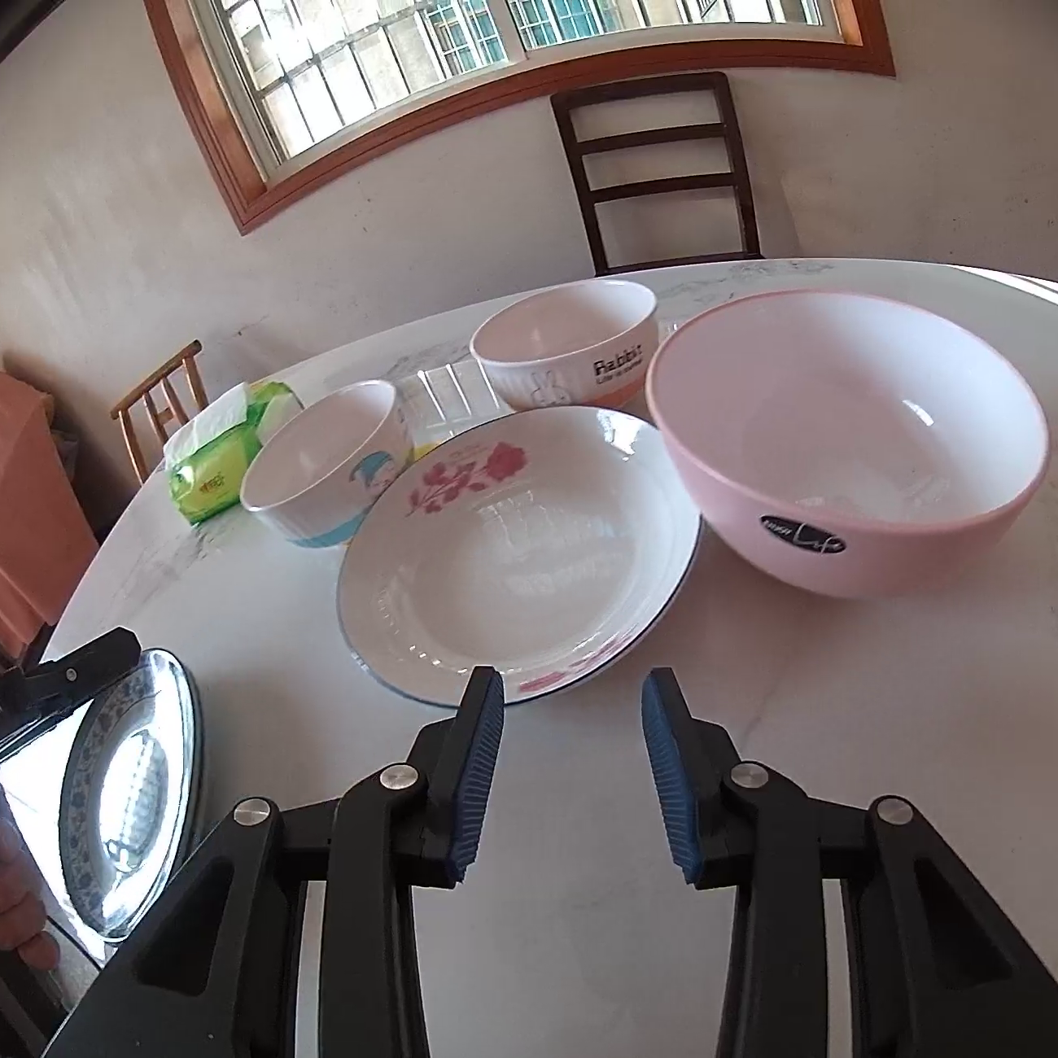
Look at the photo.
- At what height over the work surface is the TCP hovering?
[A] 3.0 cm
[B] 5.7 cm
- [B] 5.7 cm
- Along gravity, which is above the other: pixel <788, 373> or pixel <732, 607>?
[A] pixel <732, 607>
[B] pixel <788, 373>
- [B] pixel <788, 373>
